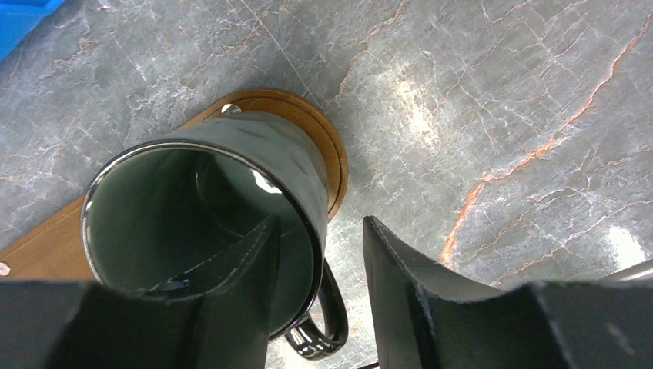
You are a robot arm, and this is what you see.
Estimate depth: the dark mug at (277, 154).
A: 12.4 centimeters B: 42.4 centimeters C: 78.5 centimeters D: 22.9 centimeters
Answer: A
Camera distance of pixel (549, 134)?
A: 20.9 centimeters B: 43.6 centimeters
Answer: A
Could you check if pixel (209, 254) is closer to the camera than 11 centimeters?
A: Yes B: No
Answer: B
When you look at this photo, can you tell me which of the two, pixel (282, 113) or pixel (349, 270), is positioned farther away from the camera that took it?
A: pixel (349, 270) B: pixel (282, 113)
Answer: A
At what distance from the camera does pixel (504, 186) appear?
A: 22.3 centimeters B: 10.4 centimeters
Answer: A
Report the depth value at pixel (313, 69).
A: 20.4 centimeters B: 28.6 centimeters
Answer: A
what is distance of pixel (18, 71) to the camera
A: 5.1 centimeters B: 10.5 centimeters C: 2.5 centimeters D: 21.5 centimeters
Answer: D
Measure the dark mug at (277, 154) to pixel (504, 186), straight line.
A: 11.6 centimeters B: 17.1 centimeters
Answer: B
